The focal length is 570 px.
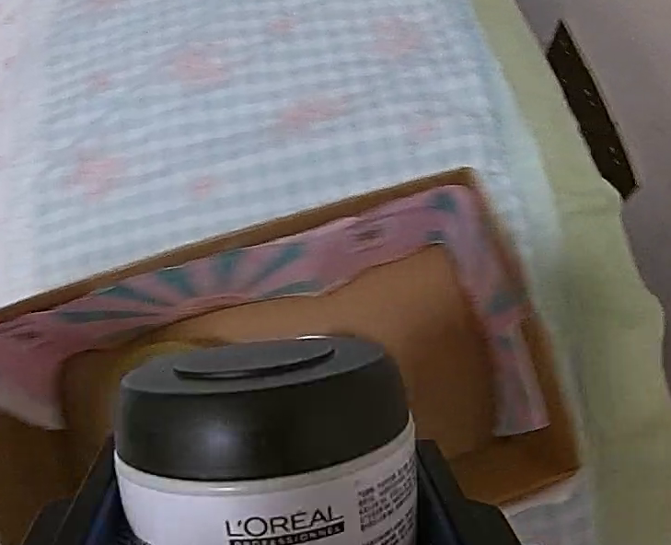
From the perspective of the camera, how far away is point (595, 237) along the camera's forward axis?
0.398 m

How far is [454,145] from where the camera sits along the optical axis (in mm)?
397

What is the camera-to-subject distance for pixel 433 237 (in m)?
0.361

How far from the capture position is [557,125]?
0.418 meters

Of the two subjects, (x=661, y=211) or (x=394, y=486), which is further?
(x=661, y=211)

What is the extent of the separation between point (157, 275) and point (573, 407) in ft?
0.882

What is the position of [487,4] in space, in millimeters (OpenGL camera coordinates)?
(135, 230, -438)

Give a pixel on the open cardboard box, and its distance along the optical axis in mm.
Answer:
[506,325], 295 mm

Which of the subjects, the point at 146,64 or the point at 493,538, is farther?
the point at 146,64

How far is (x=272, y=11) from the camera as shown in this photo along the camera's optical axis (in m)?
0.448

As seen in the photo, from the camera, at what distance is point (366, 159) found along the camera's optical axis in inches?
15.74

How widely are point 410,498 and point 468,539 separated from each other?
0.015 m

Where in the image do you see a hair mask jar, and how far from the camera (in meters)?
[267,491], 0.076 meters

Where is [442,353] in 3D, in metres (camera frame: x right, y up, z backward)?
(0.068, -0.050, -0.353)

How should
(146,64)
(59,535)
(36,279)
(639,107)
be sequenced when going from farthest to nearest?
(639,107) > (146,64) > (36,279) > (59,535)

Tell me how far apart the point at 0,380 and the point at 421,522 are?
0.301m

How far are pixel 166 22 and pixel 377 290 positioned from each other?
1.003 ft

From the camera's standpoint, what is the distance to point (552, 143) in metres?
0.409

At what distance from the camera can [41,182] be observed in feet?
1.373
